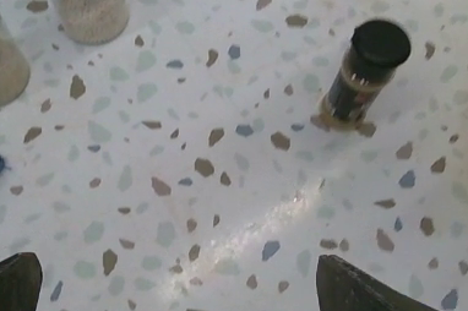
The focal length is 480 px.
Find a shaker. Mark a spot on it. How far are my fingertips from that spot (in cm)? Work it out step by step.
Where the fingertips would meet: at (177, 264), depth ≈ 14.8 cm
Shaker: at (364, 71), depth ≈ 33.7 cm
Forward = object depth - fingertip depth = 33.7 - 14.8 = 18.9 cm
Right of the fingertips ≈ 12.2 cm
Down from the fingertips ≈ -10.5 cm
Total distance = √(forward² + right² + down²) = √(18.9² + 12.2² + (-10.5)²) = 24.8 cm
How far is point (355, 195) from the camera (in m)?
0.402
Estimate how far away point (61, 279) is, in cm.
37.5
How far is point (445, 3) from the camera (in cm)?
47.1
